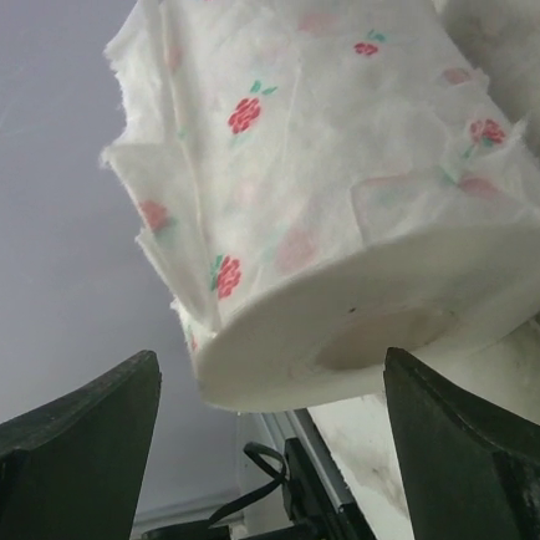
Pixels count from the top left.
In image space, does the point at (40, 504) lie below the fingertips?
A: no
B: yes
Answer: B
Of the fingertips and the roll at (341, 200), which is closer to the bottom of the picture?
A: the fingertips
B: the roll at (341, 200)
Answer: A
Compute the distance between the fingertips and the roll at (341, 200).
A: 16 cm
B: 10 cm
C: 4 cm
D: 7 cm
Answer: D
